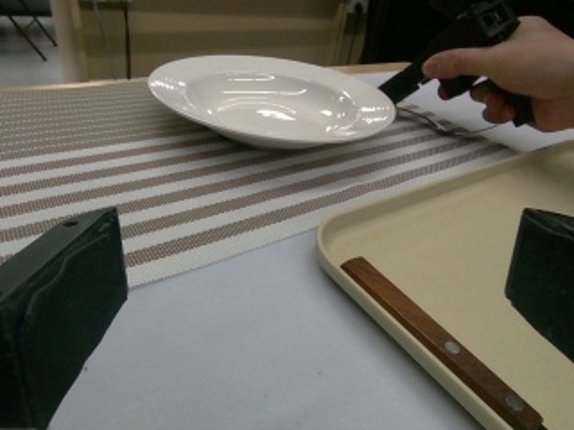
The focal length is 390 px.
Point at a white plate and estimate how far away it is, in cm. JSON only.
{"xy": [273, 103], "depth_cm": 39.5}
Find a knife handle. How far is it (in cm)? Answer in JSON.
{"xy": [431, 335], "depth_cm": 16.4}
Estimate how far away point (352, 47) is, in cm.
201.5
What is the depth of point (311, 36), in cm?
188.0
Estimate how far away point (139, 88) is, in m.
0.41
